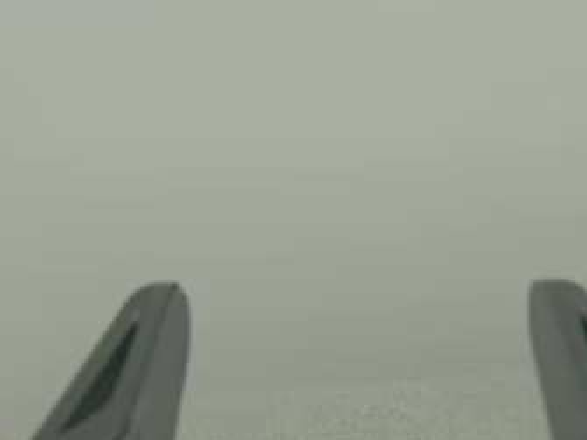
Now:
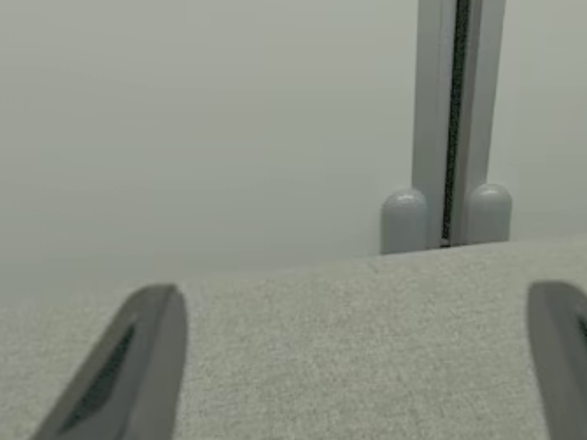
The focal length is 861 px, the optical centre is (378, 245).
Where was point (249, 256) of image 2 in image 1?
[444, 361]
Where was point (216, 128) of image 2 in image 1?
[423, 244]
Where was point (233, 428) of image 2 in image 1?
out of view
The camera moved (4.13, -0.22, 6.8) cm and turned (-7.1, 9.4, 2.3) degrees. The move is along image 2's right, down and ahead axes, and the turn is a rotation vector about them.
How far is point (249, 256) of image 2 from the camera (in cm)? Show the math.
Same point in image 1: (444, 361)
Lens distortion: small
Without the rotation = (444, 361) rotated by (7.1, -9.4, -2.3) degrees = (305, 254)
Disparity in x = 305 − 249 = 56 px
Pixels from centre = 305 − 378 = -73 px
Depth = (focal length × move right − pixels from centre × move ahead) ÷ disparity = (861 × 4.13 − (-73) × 6.8) ÷ 56 = (3555.93 − (-496.4)) ÷ 56 = 4052.33 ÷ 56 = 72.4 cm
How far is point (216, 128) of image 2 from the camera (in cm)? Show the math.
Same point in image 1: (423, 244)
Lens distortion: small
Without the rotation = (423, 244) rotated by (7.1, -9.4, -2.3) degrees = (279, 137)
Disparity in x = 279 − 216 = 63 px
Pixels from centre = 279 − 378 = -99 px
Depth = (focal length × move right − pixels from centre × move ahead) ÷ disparity = (861 × 4.13 − (-99) × 6.8) ÷ 63 = (3555.93 − (-673.2)) ÷ 63 = 4229.13 ÷ 63 = 67.1 cm
